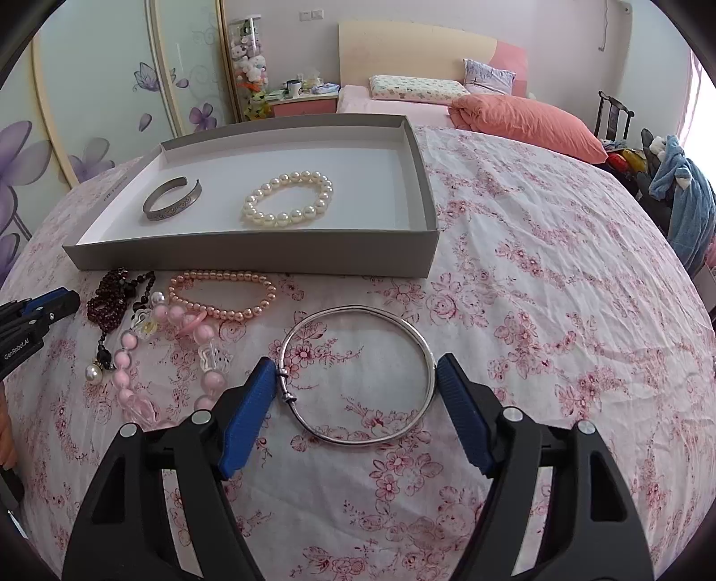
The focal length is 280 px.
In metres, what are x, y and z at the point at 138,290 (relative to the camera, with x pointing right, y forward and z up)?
(-0.155, 0.151, 0.000)

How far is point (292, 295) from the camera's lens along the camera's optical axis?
0.483ft

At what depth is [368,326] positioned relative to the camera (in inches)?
5.32

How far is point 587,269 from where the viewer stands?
0.520ft

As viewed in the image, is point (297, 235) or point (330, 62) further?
point (330, 62)

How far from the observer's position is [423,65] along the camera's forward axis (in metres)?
1.459

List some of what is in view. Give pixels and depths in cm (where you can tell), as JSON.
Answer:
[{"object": "thin silver bangle", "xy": [354, 307]}, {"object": "orange pillow", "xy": [524, 121], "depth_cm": 79.1}, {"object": "peach pearl bracelet", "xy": [224, 313]}]

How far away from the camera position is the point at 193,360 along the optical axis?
123 mm

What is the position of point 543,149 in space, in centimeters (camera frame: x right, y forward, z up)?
(28.9, 31.4, 21.8)

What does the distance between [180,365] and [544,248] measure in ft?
0.815

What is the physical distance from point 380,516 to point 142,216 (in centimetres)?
30.4

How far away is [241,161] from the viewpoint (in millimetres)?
254

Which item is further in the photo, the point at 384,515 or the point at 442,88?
the point at 442,88

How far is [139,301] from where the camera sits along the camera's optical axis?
5.71 inches

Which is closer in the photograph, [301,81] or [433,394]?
[433,394]

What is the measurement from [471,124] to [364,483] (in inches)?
48.66

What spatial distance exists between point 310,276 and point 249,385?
7.7 cm

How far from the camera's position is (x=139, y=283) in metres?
0.154
